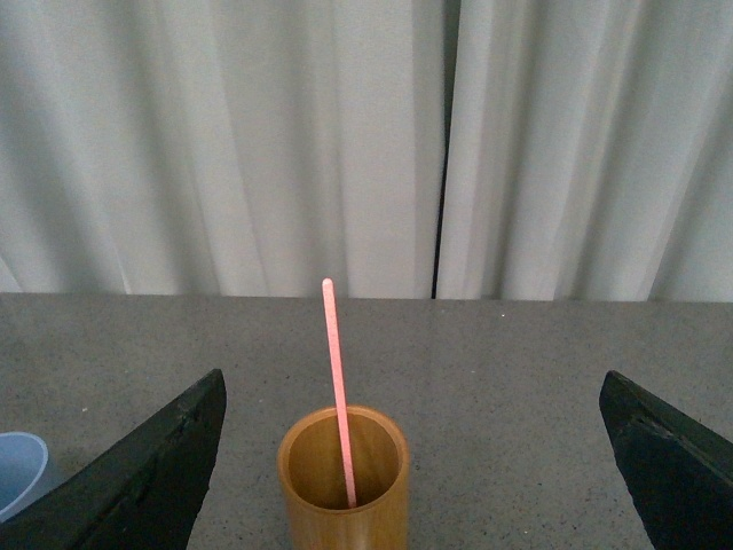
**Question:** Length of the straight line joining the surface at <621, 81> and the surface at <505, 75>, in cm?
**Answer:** 14.1 centimetres.

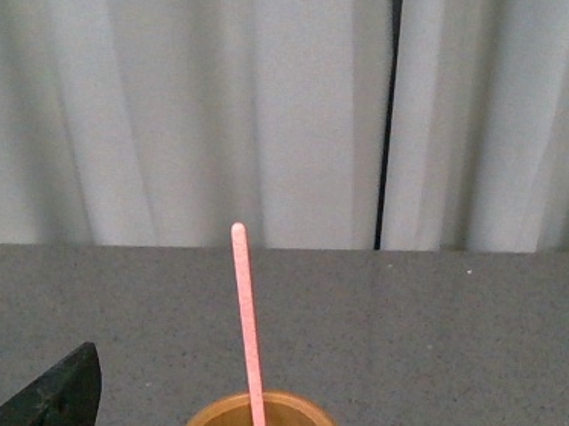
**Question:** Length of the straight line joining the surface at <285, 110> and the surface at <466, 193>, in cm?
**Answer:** 23.2 centimetres.

